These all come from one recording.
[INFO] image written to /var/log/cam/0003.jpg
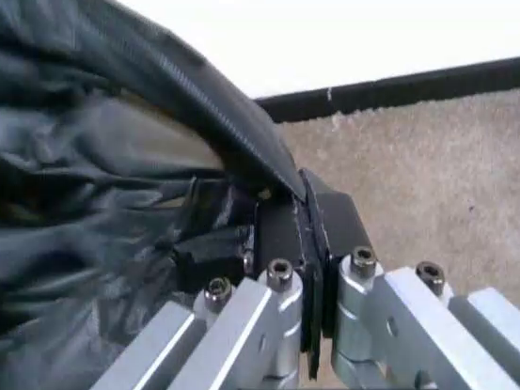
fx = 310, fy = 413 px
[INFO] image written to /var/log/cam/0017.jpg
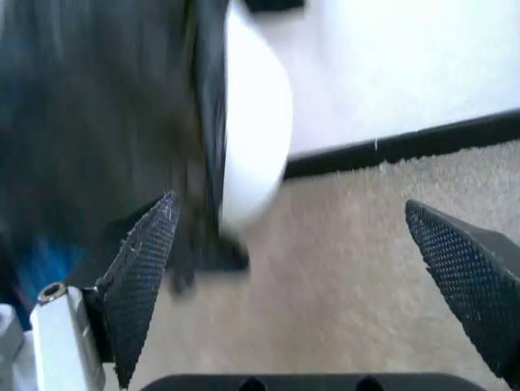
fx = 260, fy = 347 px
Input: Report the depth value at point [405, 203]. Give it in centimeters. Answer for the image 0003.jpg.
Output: I'd say 49.4 centimetres.
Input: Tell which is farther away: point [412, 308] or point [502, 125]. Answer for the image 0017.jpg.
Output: My answer is point [502, 125].
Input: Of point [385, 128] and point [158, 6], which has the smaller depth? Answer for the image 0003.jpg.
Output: Should be point [158, 6].
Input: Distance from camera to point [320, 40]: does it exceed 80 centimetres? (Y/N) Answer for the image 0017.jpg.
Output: N
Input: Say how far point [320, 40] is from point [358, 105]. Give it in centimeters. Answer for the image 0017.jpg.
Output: Somewhere around 12.8 centimetres.
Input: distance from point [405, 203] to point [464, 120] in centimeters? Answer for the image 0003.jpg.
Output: About 15.5 centimetres, straight-line.
